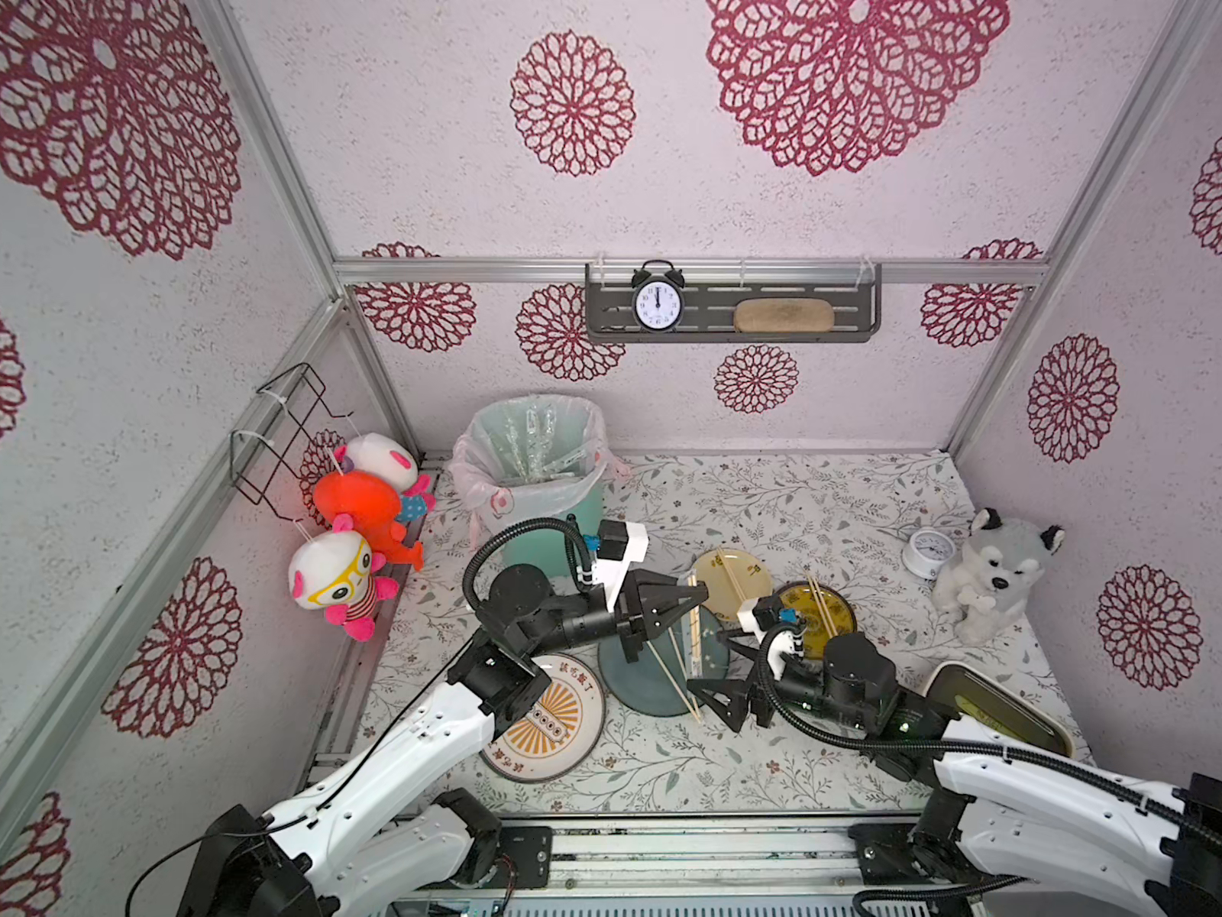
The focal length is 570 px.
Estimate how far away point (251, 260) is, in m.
0.777
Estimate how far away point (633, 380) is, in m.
1.142
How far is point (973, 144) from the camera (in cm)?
82.0
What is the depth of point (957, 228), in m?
0.913
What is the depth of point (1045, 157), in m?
0.835
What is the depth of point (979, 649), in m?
0.950
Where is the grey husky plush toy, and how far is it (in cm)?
(984, 588), 86.2 cm
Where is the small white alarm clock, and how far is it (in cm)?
(926, 552), 102.9 cm
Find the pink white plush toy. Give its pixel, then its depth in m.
(367, 452), 0.956 m
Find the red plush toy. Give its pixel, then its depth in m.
(356, 500), 0.901 m
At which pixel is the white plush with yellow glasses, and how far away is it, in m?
(334, 570), 0.807 m
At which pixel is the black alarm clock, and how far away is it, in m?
(657, 286), 0.907 m
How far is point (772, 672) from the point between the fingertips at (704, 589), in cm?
12.9
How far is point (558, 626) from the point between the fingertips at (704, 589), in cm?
16.2
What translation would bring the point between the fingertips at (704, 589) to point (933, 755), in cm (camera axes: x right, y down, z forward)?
21.9, 15.2, -6.9
